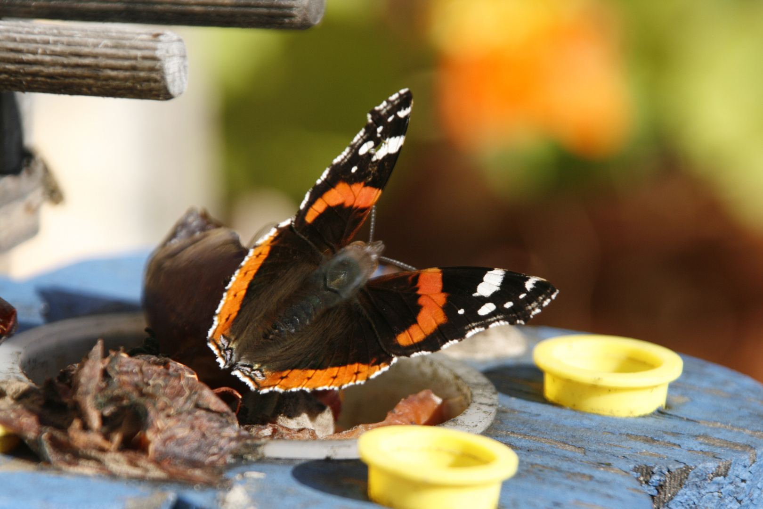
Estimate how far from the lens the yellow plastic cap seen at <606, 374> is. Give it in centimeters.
17.0 centimeters
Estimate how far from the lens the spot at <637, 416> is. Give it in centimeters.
17.4 centimeters
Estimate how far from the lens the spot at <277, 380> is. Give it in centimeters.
15.8 centimeters
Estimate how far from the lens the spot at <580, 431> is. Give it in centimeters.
16.7 centimeters
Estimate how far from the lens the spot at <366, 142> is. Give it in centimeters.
16.2 centimeters
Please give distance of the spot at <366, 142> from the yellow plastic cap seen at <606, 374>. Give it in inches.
2.1 inches
